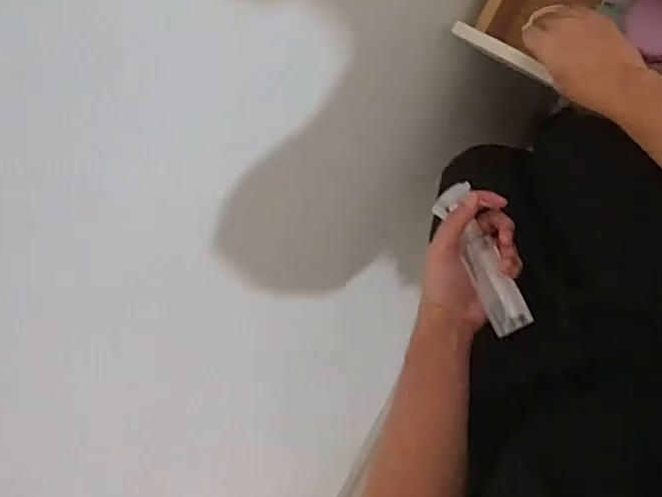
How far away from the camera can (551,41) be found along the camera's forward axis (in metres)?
0.52

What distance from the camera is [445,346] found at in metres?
0.56

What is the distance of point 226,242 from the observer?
610 millimetres

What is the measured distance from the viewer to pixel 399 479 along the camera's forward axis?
1.550 feet

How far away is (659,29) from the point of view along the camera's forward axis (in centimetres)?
55.4

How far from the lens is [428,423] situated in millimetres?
506
